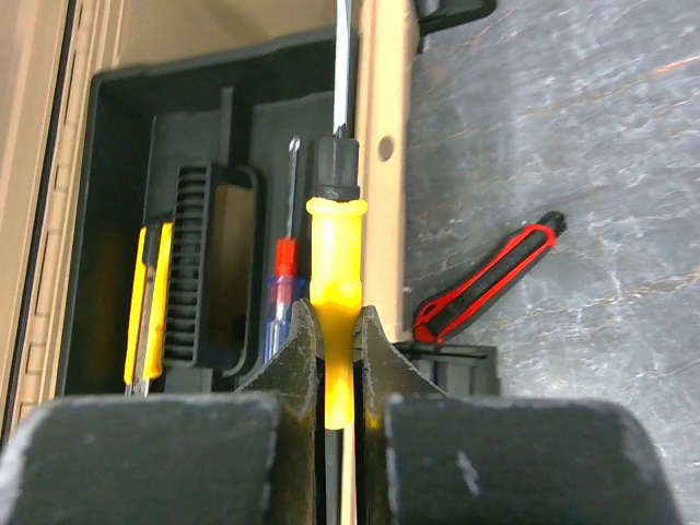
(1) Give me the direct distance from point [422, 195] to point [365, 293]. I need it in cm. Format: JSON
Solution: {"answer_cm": 21}
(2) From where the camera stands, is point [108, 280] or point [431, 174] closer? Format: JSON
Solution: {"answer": "point [108, 280]"}
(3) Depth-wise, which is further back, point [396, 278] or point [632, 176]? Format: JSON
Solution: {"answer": "point [632, 176]"}
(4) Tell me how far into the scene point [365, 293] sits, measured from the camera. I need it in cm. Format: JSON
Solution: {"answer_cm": 22}
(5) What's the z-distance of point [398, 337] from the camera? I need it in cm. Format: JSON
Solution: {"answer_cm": 22}
